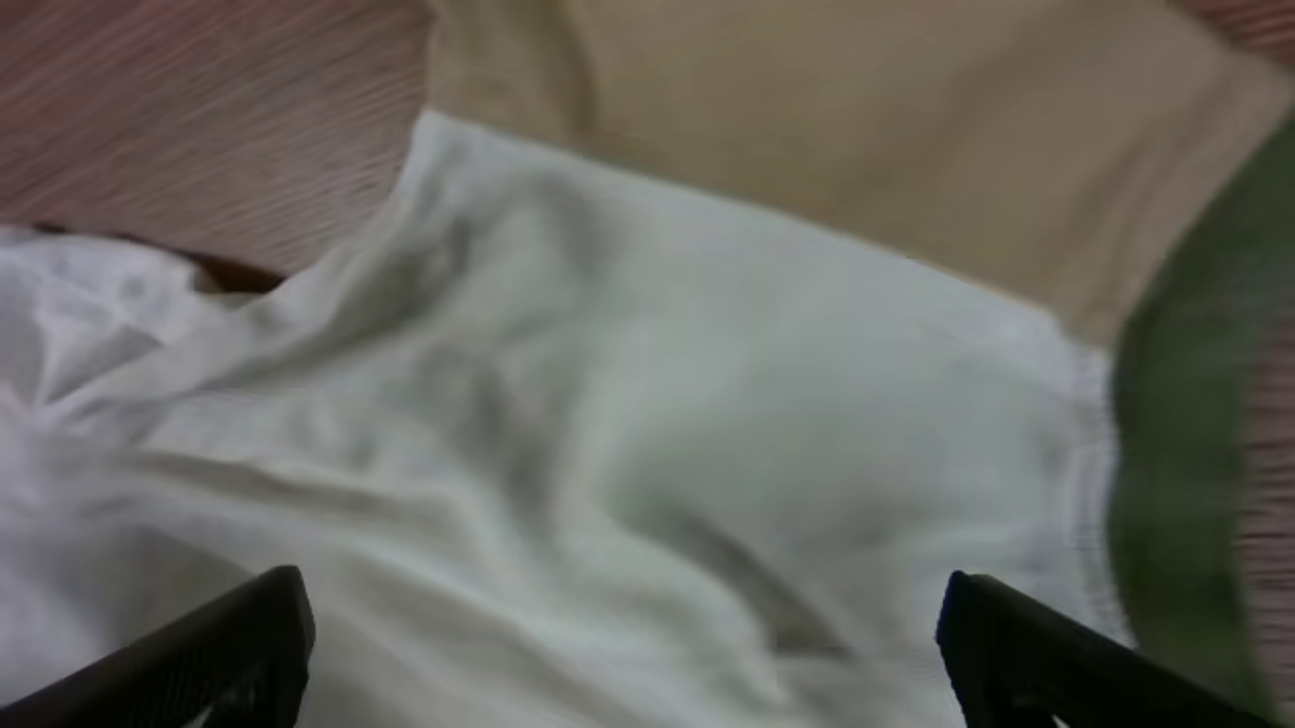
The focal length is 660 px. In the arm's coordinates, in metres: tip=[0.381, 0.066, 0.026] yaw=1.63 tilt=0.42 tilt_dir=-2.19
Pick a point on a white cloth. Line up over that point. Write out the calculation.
White cloth: at (628, 433)
Spot straight below the gripper: (704, 506)
Offset right in the picture ≈ -0.016 m
Offset up in the picture ≈ 0.013 m
Picture right, in the arm's axes = (cos(yaw), sin(yaw)) = (cos(1.63), sin(1.63)) = (-0.059, 0.998)
Picture up, in the arm's axes = (-sin(yaw), cos(yaw)) = (-0.998, -0.059)
Move = offset right × picture right + offset up × picture up = -0.016 × (-0.059, 0.998) + 0.013 × (-0.998, -0.059) = (-0.012, -0.017) m
Goal = tip + move = (0.381, 0.066) + (-0.012, -0.017) = (0.369, 0.049) m
Distance to move = √((-0.012)² + (-0.017)²) = 0.021 m
Lined up before moving (within 0.02 m)? 0.021 ≥ 0.02, so no
